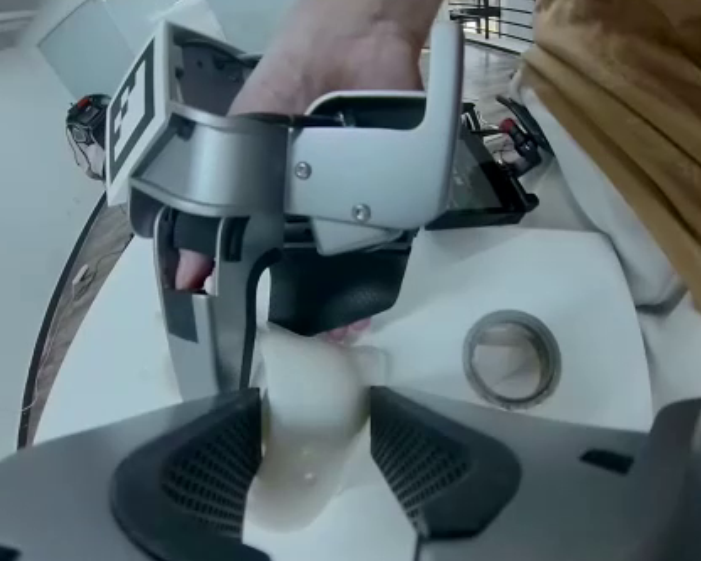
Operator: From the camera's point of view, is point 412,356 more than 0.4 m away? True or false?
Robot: false
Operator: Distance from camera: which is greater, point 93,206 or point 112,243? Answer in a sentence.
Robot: That's point 93,206.
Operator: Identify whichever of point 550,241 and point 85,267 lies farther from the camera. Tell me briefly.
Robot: Farther: point 85,267
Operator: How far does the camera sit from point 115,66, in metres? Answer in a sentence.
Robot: That's 1.76 m.
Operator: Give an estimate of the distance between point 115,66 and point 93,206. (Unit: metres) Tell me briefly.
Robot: Best guess: 1.89 m.
